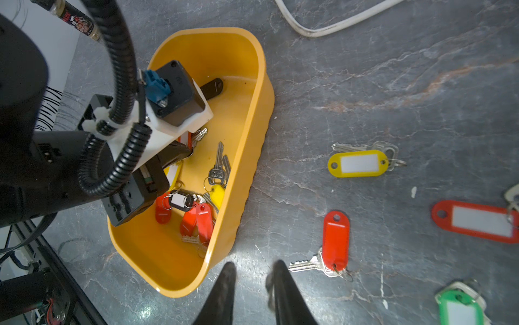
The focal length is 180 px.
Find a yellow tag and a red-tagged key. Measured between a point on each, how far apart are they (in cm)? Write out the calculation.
Yellow tag: pixel (359, 164), depth ≈ 16.7 cm
Red-tagged key: pixel (336, 231), depth ≈ 16.8 cm
Gap across the image ≈ 6.2 cm
Depth gap = 16.8 − 16.7 = 0.1 cm
Straight-line distance = √(gap across the image² + depth gap²) = √(6.2² + 0.1²) = 6.2 cm
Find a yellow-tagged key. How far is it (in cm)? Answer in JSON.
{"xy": [217, 193], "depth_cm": 22.5}
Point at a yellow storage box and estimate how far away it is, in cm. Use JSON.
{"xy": [222, 52], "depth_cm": 20.4}
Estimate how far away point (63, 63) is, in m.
0.499
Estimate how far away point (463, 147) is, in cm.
14.1
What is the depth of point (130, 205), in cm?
16.5
